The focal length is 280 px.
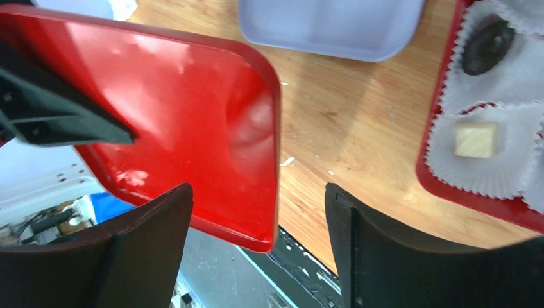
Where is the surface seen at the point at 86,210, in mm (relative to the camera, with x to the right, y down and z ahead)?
(-894, 282, 1338)

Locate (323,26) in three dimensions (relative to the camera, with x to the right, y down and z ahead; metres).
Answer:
(0.057, -0.132, 0.289)

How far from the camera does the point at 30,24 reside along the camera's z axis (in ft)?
0.52

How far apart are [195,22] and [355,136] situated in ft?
1.05

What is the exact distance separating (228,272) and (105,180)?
0.42m

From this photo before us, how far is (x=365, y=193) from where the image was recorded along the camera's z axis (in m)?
0.31

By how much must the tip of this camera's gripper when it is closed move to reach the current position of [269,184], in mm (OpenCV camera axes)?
(6, 1, 27)

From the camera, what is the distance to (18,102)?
7.29 inches

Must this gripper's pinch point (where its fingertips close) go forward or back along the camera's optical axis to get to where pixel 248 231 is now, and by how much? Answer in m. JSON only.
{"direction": "forward", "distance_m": 0.085}

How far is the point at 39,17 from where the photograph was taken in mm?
151

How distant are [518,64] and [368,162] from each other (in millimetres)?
148

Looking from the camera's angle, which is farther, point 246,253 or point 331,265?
point 246,253

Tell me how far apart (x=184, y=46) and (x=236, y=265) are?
1.721 feet

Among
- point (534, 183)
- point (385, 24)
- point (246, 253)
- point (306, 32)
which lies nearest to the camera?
point (534, 183)

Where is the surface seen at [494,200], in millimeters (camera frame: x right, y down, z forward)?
(164, 35, 199)

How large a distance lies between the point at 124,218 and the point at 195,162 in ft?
0.34

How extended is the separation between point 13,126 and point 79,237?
176 millimetres

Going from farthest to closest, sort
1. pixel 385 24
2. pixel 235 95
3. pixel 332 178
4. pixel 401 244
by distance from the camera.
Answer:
1. pixel 332 178
2. pixel 385 24
3. pixel 235 95
4. pixel 401 244

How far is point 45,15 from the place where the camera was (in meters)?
0.15

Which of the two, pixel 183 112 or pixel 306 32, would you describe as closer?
pixel 183 112

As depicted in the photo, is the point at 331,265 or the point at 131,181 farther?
the point at 331,265

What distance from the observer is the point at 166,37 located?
0.420 feet

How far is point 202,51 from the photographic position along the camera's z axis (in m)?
0.13

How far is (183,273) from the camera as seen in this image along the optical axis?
2.697 ft

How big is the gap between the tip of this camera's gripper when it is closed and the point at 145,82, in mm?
89

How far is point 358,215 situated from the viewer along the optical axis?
95 mm

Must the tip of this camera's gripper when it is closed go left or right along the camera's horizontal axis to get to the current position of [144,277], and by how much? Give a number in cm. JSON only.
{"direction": "left", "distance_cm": 3.5}
